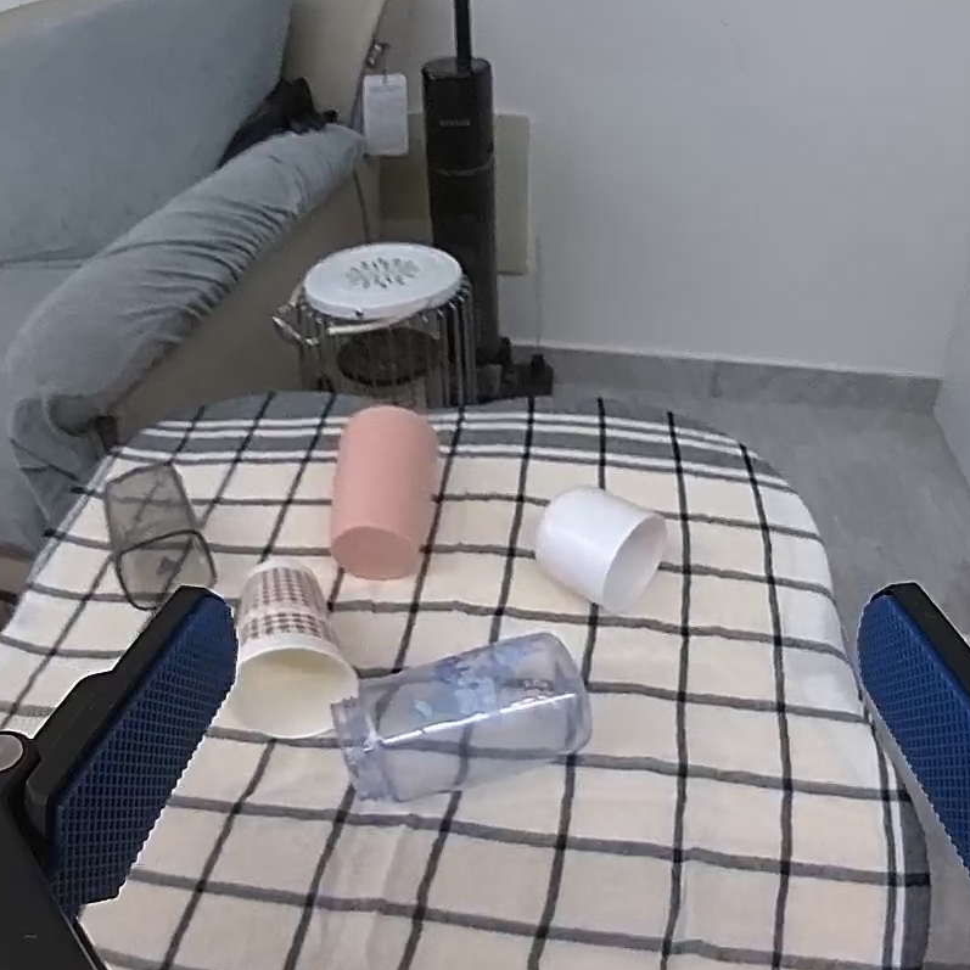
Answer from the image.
[request] To grasp the pink cup @ (385, 494), what opening width is needed, in mm? Tell me briefly.
[reply] Best guess: 71 mm.
[request] The pink cup @ (385, 494) — real length, in mm? Tell me briefly.
[reply] close to 127 mm
[request] In terms of depth, which comes first from the camera: the upright vacuum or the patterned paper cup @ (287, 646)? Tell me briefly.
[reply] The patterned paper cup is closest.
[request] Which is closer: the white lid, the pink cup @ (385, 494)? Tell me briefly.
[reply] The pink cup is closer.
[request] What distance is the white cup @ (600, 547) from the camera at, in mm? Tell me briefly.
[reply] About 449 mm.
[request] Where along the depth axis is the checked tablecloth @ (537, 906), counting from the camera, in mm? Tell me briefly.
[reply] That's 303 mm.
